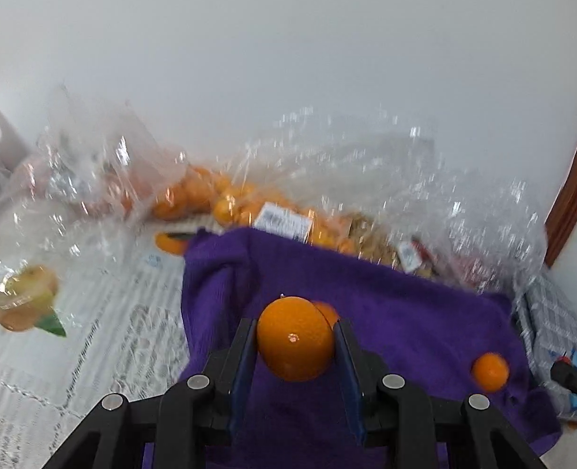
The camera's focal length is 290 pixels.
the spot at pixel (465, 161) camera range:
0.42m.
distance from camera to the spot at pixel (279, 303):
0.11m.
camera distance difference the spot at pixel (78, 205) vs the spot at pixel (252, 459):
0.09m.
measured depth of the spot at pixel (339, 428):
0.15m.
